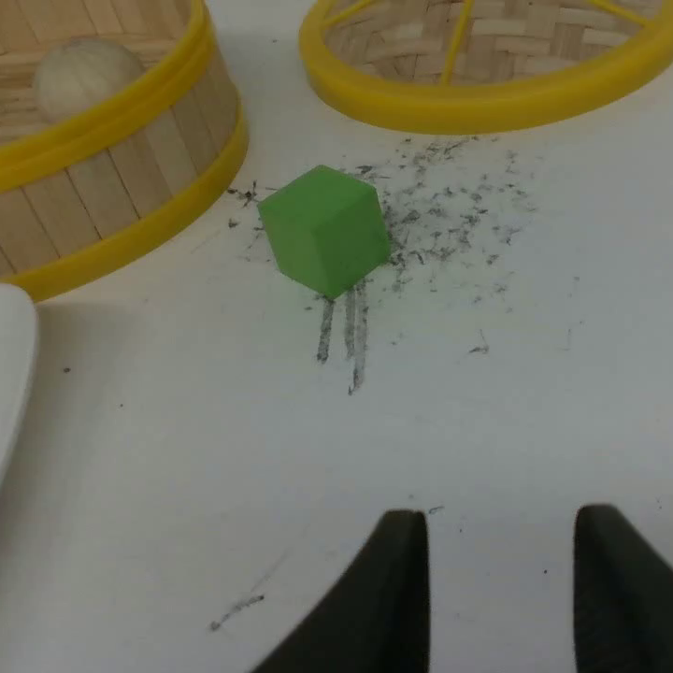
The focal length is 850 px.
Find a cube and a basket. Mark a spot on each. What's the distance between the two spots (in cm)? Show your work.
Cube: pixel (322, 213), depth ~ 31.7 cm
Basket: pixel (31, 204), depth ~ 33.2 cm
Difference in the image plane ~ 11.6 cm
Depth difference = 33.2 - 31.7 = 1.5 cm
Straight-line distance = sqrt(difference in the image plane**2 + depth difference**2) = sqrt(11.6**2 + 1.5**2) = 11.7 cm
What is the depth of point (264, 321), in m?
0.328
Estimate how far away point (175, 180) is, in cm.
37.1
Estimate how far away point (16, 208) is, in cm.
33.0
